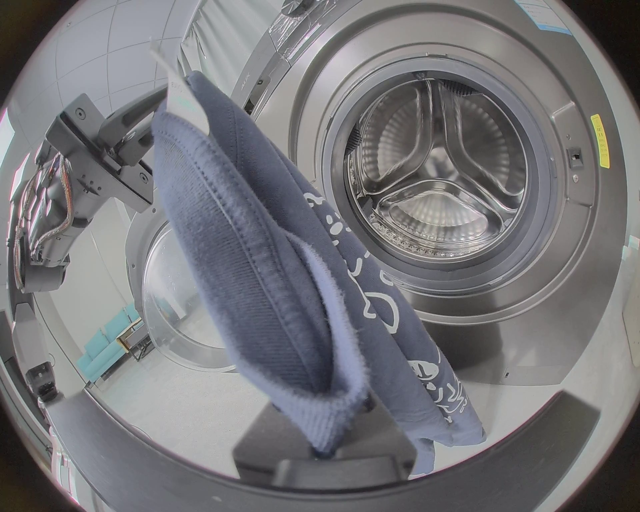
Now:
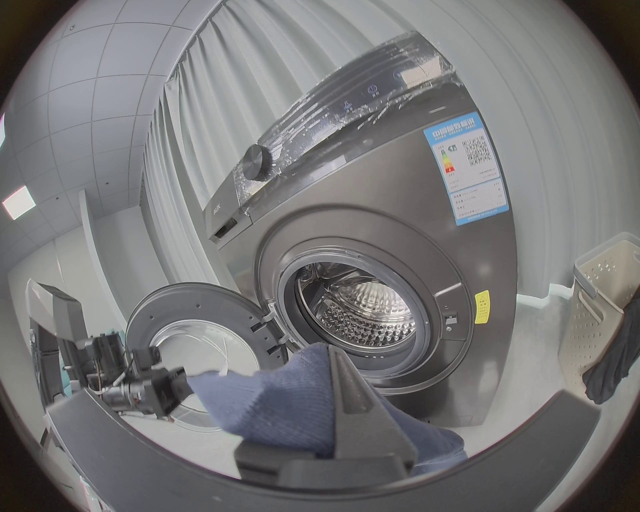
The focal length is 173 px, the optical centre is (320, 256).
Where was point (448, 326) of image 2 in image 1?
[574, 172]
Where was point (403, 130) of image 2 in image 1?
out of view
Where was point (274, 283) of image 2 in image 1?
[316, 149]
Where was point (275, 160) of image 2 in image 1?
out of view
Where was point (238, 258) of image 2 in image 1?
[268, 132]
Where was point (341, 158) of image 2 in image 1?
out of view
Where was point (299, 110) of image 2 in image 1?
out of view
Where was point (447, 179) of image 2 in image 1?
out of view
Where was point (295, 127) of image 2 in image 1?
out of view
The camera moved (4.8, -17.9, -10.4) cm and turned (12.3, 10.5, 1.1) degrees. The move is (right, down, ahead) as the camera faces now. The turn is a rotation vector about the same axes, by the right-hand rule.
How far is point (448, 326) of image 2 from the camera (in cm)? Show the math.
In image 1: (574, 172)
Lens distortion: too large to triangulate
Depth by eye: about 21.7 cm
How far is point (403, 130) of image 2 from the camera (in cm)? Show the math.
In image 1: out of view, so can't triangulate
Depth by eye: about 15.1 cm
